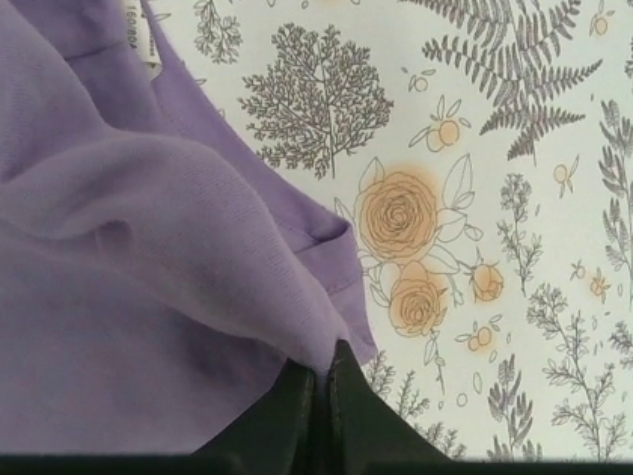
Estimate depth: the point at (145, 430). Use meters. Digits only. 0.169
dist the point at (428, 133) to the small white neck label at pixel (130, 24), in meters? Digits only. 0.128
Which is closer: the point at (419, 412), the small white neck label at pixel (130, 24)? small white neck label at pixel (130, 24)
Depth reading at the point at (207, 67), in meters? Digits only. 0.225
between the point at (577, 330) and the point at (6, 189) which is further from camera point at (577, 330)
